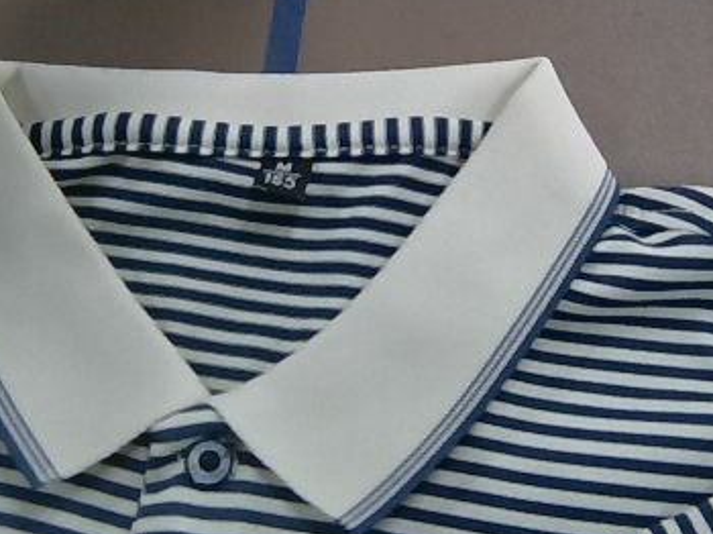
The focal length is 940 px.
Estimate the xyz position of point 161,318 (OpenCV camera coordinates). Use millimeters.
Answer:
(-51, 13, 250)

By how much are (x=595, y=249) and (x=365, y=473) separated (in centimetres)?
8.0

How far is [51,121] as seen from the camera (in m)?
0.26

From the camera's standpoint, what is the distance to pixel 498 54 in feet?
0.90

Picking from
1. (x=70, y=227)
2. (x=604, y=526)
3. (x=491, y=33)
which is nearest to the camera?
(x=604, y=526)

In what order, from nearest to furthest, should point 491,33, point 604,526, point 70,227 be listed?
point 604,526 < point 70,227 < point 491,33

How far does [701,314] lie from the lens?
0.24 metres

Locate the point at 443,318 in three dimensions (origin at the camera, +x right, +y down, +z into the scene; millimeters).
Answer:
(22, 13, 237)

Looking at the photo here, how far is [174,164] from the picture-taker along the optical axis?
259 mm

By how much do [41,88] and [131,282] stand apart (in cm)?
6.2

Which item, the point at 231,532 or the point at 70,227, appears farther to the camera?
the point at 70,227

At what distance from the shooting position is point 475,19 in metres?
0.28

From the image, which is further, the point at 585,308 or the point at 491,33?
the point at 491,33

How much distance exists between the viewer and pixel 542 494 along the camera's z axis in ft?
0.73

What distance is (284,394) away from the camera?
23.6 cm

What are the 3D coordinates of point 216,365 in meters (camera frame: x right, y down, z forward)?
(-0.035, 0.025, 0.245)

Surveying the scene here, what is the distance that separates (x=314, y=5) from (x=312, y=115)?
0.04 metres

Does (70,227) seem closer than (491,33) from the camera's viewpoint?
Yes

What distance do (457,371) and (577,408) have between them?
0.03 m

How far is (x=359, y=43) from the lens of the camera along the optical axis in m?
0.28

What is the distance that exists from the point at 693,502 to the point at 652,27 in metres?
0.14

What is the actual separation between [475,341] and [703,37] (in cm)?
11.9

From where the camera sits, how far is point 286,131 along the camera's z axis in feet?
0.86
